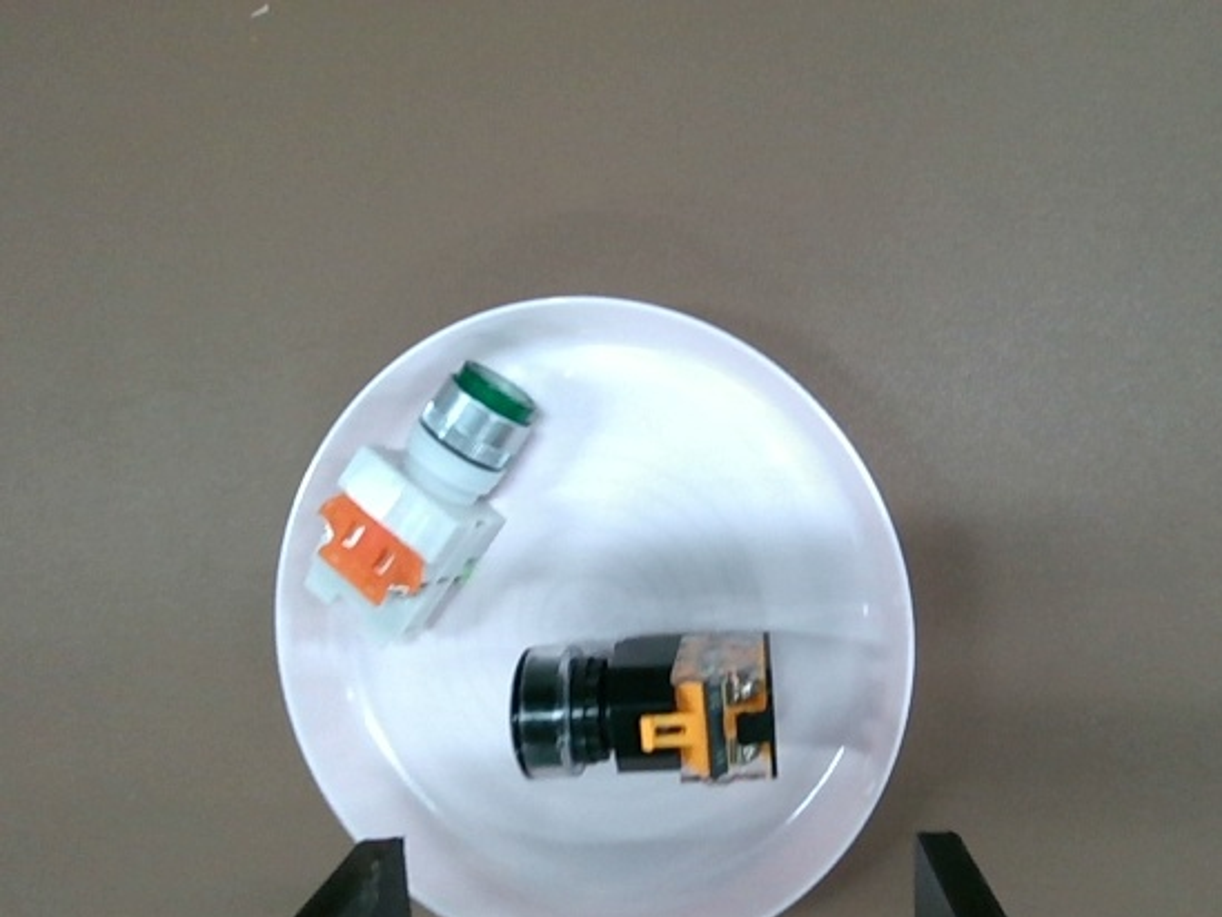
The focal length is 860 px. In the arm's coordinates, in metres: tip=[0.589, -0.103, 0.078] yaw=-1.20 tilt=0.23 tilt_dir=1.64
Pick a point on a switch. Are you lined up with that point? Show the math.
Switch: at (644, 708)
Spot straight below the gripper: (715, 769)
Error right in the image ≈ -0.018 m
Error up in the image ≈ 0.014 m
Image right, in the arm's axes = (cos(yaw), sin(yaw)) = (cos(-1.20), sin(-1.20)) = (0.362, -0.932)
Image up, in the arm's axes = (-sin(yaw), cos(yaw)) = (0.932, 0.362)
Move = error right × image right + error up × image up = -0.018 × (0.362, -0.932) + 0.014 × (0.932, 0.362) = (0.007, 0.022) m
New position = tip + move = (0.589, -0.103) + (0.007, 0.022) = (0.596, -0.081) m
Length of the move = √(0.007² + 0.022²) = 0.023 m
Lined up (within 0.02 m)? 0.023 ≥ 0.02, so no
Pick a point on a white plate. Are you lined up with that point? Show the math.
White plate: at (602, 524)
Spot straight below the gripper: (715, 769)
Error right in the image ≈ -0.040 m
Error up in the image ≈ 0.060 m
Image right, in the arm's axes = (cos(yaw), sin(yaw)) = (cos(-1.20), sin(-1.20)) = (0.362, -0.932)
Image up, in the arm's axes = (-sin(yaw), cos(yaw)) = (0.932, 0.362)
Move = error right × image right + error up × image up = -0.040 × (0.362, -0.932) + 0.060 × (0.932, 0.362) = (0.041, 0.059) m
New position = tip + move = (0.589, -0.103) + (0.041, 0.059) = (0.630, -0.044) m
Length of the move = √(0.041² + 0.059²) = 0.072 m
Lined up (within 0.02 m)? 0.072 ≥ 0.02, so no
